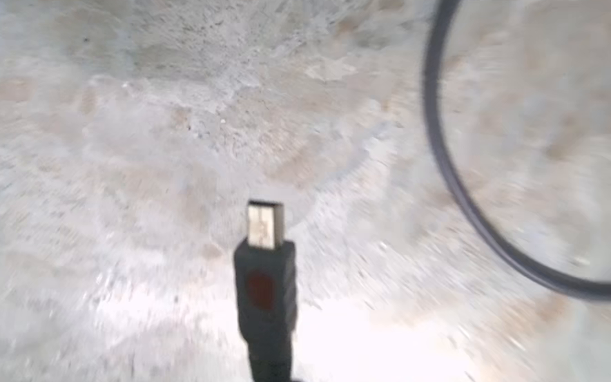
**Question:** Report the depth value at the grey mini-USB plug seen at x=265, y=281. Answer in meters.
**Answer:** approx. 0.082 m

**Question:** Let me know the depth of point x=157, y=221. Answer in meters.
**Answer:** approx. 0.174 m

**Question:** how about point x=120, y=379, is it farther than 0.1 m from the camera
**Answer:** yes

